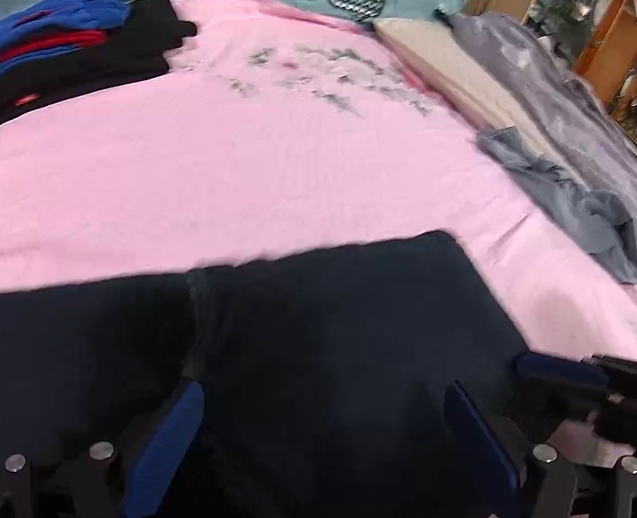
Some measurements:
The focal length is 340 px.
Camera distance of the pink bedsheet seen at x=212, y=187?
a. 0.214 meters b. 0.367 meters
a
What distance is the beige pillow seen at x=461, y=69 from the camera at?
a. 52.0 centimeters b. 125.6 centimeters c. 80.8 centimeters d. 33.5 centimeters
a
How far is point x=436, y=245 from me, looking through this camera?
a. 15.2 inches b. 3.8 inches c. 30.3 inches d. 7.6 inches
d
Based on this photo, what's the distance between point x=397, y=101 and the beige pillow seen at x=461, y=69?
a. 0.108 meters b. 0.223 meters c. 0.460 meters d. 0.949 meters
b
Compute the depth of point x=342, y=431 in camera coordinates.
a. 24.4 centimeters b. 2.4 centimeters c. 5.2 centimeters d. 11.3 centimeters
d
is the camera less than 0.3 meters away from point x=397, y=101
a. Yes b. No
b
